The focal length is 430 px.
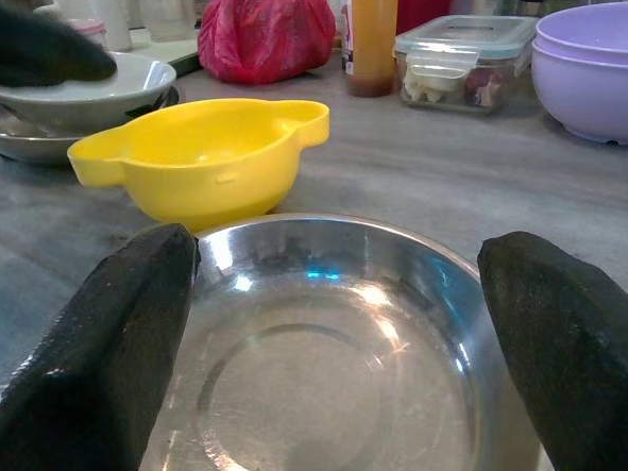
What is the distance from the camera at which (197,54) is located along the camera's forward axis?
598 mm

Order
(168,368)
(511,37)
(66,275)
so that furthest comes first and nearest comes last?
(511,37) → (66,275) → (168,368)

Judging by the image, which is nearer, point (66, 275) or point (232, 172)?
point (232, 172)

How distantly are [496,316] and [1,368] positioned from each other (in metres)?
0.200

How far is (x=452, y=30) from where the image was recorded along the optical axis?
0.417 meters

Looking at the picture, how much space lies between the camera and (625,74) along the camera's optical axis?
0.282m

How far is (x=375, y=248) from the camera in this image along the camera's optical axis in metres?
0.199

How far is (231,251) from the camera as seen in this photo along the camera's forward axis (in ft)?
0.679

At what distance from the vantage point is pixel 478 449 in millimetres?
146

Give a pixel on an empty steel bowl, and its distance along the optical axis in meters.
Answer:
[317, 379], 0.170 meters

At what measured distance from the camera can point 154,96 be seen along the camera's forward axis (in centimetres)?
35.0

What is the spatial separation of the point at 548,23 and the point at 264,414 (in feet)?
1.213

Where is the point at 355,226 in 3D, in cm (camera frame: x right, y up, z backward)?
(1.9, 0.4, -20.4)

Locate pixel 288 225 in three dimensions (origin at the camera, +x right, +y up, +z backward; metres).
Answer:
(-0.012, 0.005, -0.209)

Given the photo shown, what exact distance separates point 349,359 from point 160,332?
114 mm

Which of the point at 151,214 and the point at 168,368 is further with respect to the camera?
the point at 151,214

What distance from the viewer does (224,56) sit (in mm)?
495

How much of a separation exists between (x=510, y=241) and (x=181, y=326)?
0.069m
